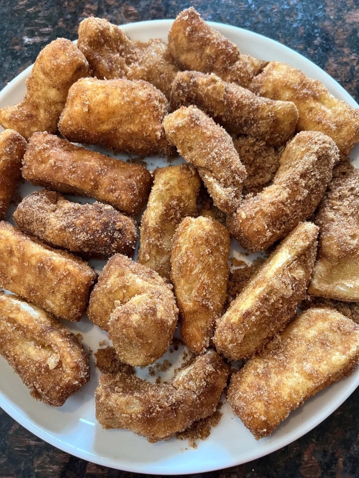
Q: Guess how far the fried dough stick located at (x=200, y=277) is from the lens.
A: Approximately 35.1 centimeters.
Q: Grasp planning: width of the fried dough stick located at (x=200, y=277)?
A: Approximately 3.3 centimeters.
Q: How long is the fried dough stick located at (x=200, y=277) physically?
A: Approximately 8.2 centimeters.
